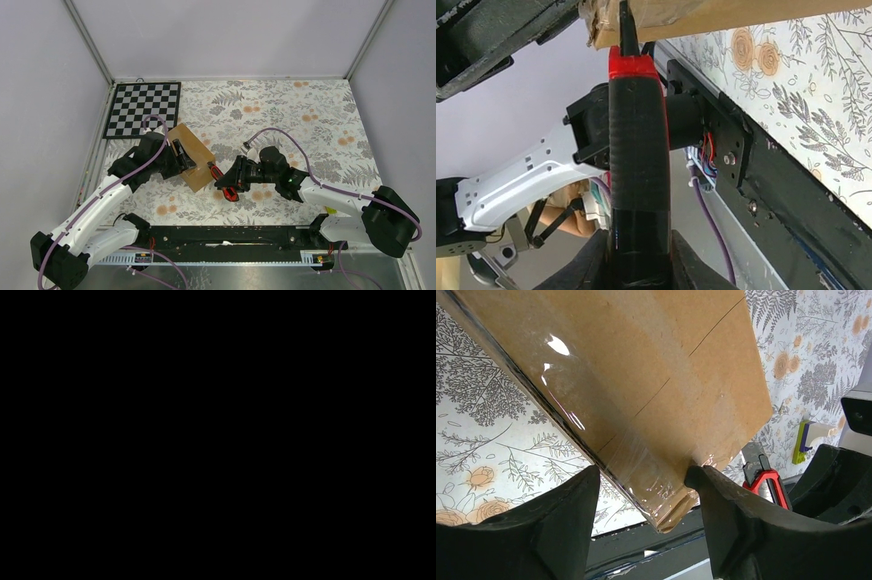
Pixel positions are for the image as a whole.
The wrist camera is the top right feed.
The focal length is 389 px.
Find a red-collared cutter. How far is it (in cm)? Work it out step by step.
Pixel: (637, 147)
Edge pixels: (611, 199), (669, 198)
Span in pixels = √((669 − 611)² + (199 − 198)²) = 58 px
Real span ≈ 1.6 cm
Distance = focal length × real span ÷ span in pixels = 389 × 1.6 ÷ 58 = 10.7 cm
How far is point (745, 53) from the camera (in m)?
0.35
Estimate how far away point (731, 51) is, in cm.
37.0
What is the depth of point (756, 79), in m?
0.34
